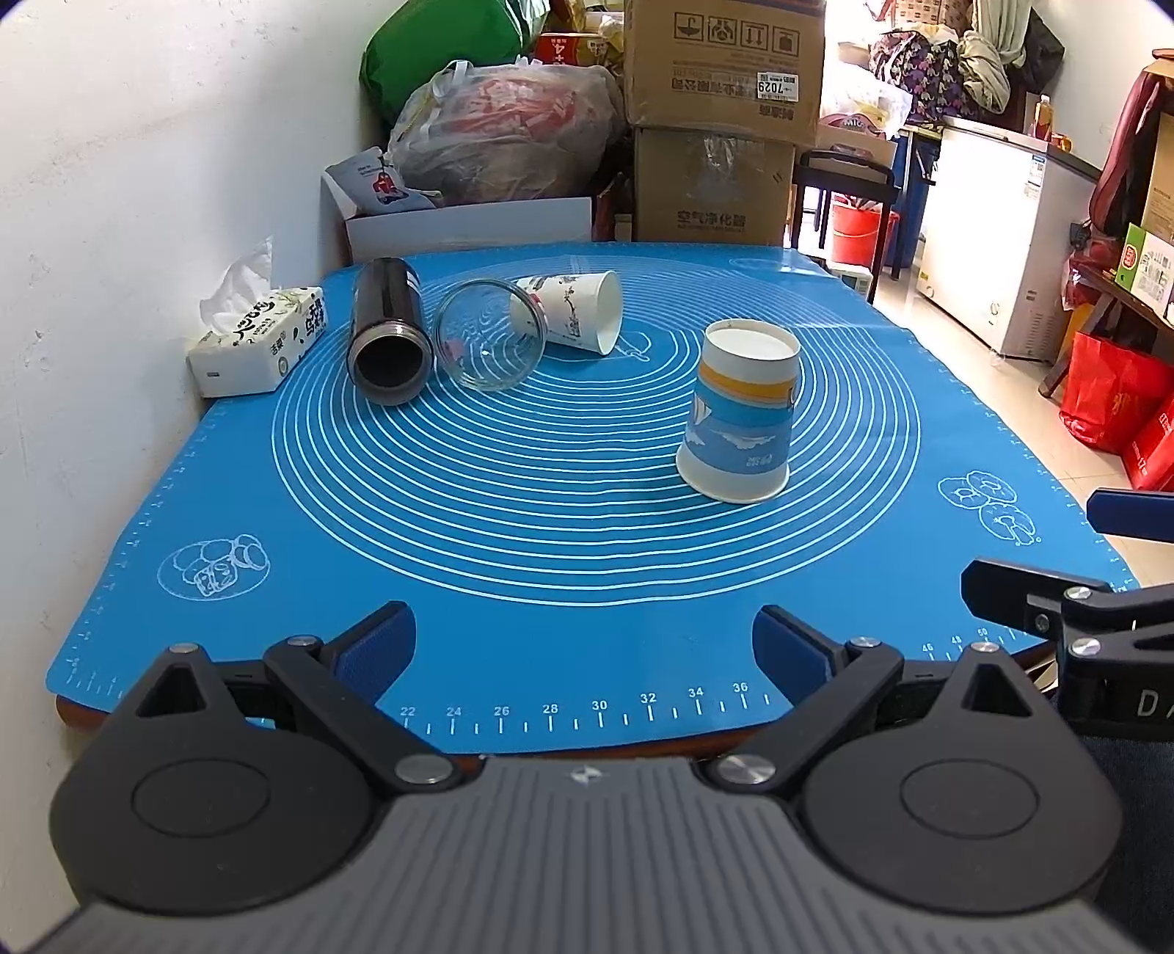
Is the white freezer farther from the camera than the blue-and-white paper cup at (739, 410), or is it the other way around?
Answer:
the white freezer
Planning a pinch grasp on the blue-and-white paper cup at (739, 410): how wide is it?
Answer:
5.5 cm
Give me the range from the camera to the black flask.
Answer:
35.5 cm
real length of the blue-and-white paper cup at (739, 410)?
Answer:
10.4 cm
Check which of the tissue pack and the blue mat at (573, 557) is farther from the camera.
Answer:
the tissue pack
